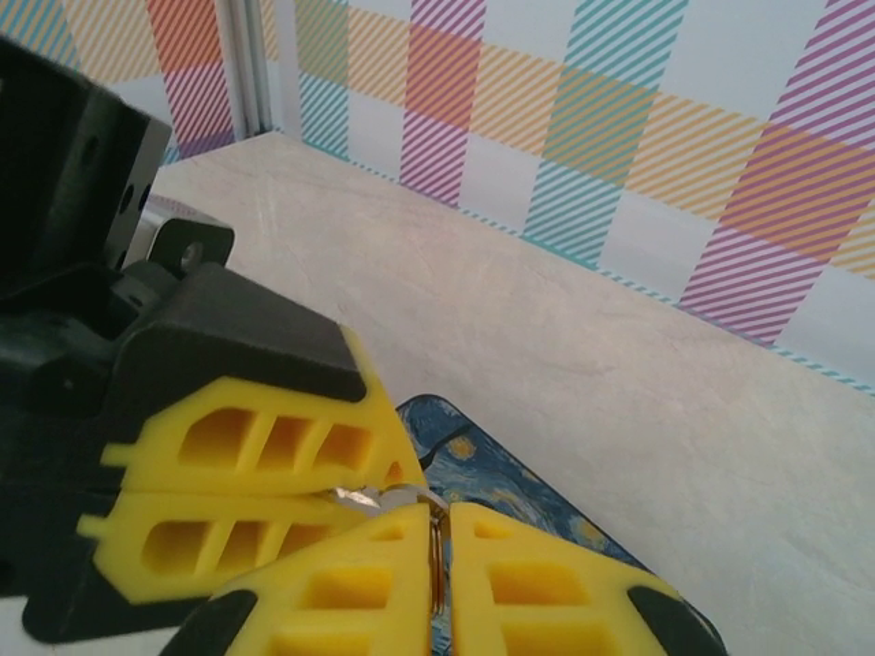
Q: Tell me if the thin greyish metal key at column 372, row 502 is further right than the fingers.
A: nope
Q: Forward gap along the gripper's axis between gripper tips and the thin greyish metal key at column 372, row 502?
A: about 9 mm
